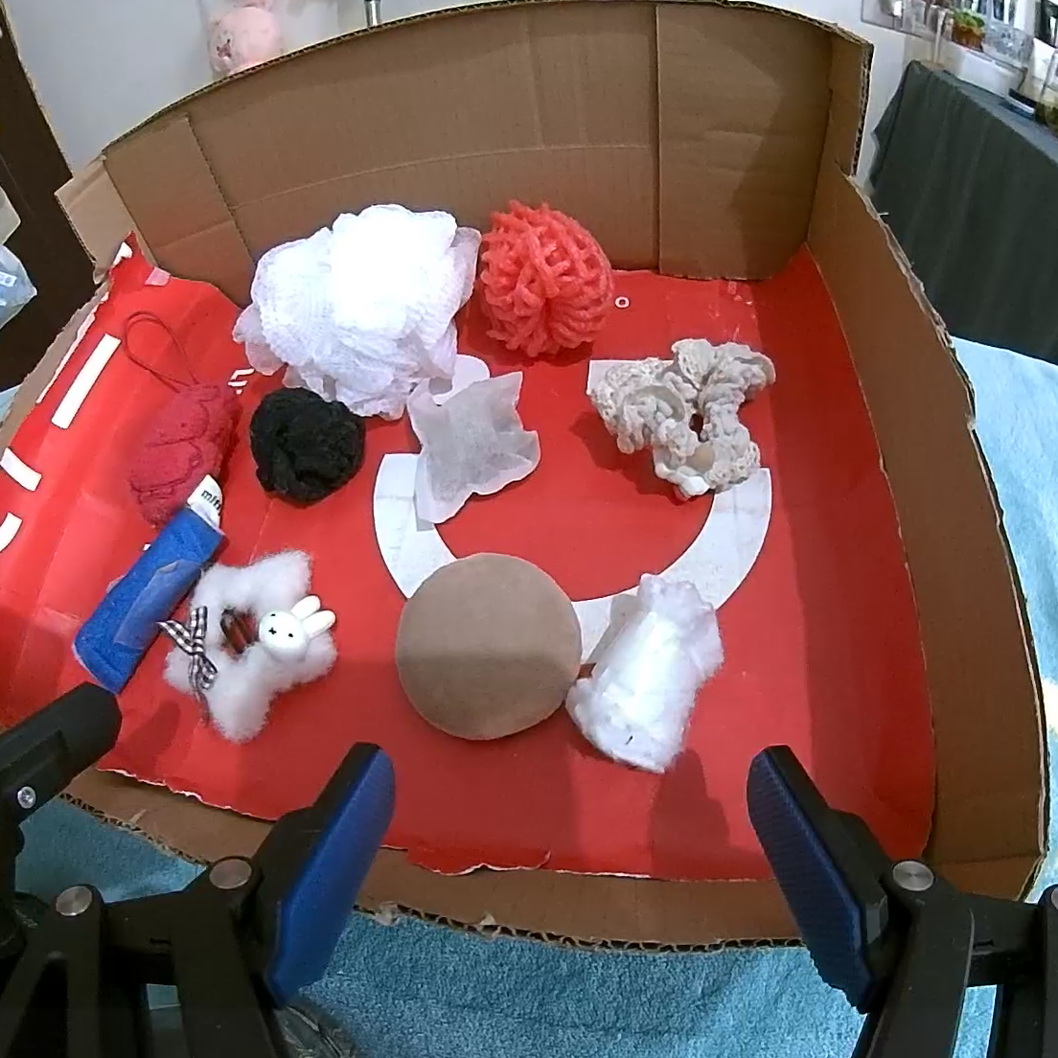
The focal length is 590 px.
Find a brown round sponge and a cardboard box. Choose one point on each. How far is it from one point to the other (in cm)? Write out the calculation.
Brown round sponge: at (489, 639), depth: about 16.3 cm
Cardboard box: at (697, 133), depth: about 18.1 cm
Difference in the image plane: about 21.3 cm
Depth difference = 18.1 - 16.3 = 1.8 cm
Straight-line distance = sqrt(difference in the image plane^2 + depth difference^2) = sqrt(21.3^2 + 1.8^2) = 21.4 cm
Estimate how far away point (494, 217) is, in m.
0.209
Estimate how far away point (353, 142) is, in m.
0.191
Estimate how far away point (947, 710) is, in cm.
11.4
